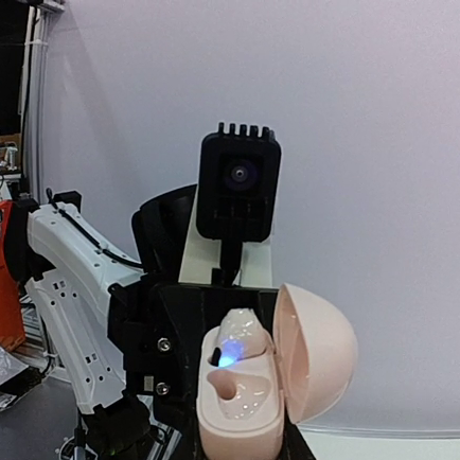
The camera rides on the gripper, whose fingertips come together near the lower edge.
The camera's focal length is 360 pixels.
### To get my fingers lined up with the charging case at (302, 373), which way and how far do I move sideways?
right: 1.2 centimetres

